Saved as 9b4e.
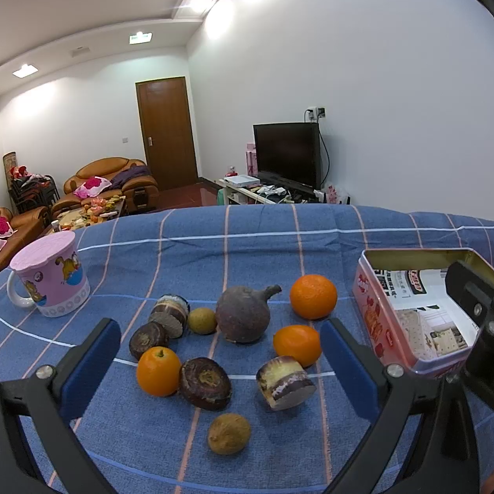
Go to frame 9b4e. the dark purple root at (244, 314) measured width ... 0.04 meters
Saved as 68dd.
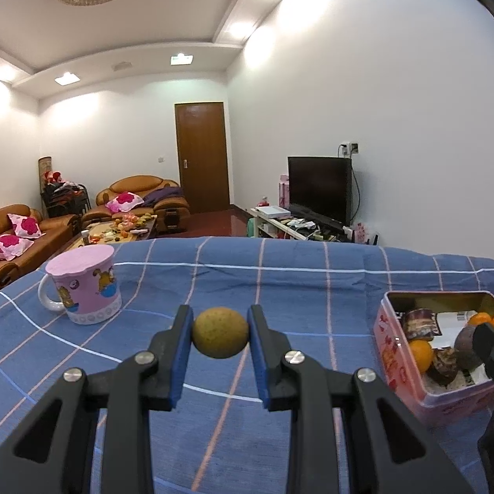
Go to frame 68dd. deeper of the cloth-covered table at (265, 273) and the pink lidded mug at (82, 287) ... The cloth-covered table
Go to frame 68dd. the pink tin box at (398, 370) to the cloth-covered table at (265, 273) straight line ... 0.20 meters
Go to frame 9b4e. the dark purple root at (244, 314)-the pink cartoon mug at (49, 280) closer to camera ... The dark purple root
